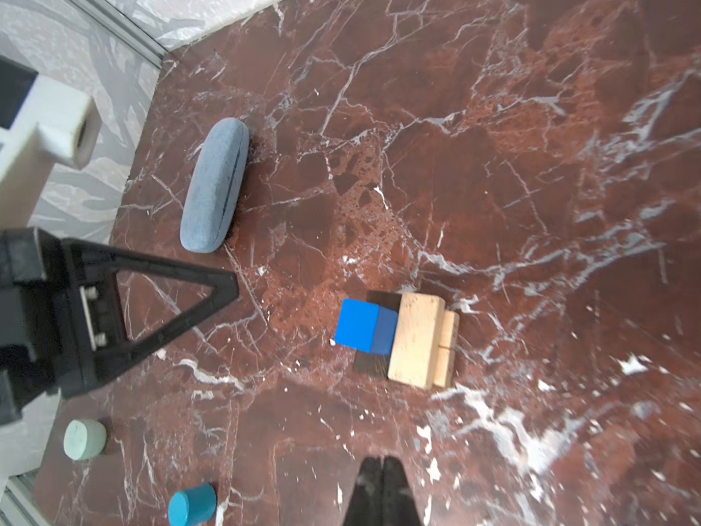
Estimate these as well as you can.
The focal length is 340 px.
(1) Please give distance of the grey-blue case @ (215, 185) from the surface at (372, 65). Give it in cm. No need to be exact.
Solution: 21 centimetres
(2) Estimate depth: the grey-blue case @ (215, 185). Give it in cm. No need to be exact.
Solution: 41 centimetres
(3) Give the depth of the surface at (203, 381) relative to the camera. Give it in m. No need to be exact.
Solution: 0.39 metres
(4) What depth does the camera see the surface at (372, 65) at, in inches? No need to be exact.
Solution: 15 inches
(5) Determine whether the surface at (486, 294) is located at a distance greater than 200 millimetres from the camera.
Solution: yep
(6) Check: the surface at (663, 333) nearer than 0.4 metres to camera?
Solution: yep
